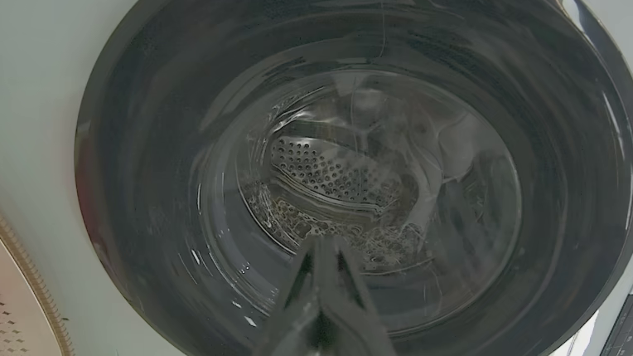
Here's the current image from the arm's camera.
distance from the laundry basket near (23,308) to the spot at (233,96)	31.7 centimetres
Distance (the spot at (621,64), the spot at (513,324))	24.7 centimetres
depth at the laundry basket near (23,308)	39.9 centimetres
the spot at (621,64) depth (from camera)	27.7 centimetres
depth reading for the spot at (513,324)	38.7 centimetres
direct distance the spot at (50,346)–the spot at (128,340)	8.6 centimetres
sensor-to-spot at (128,340) distance	47.7 centimetres
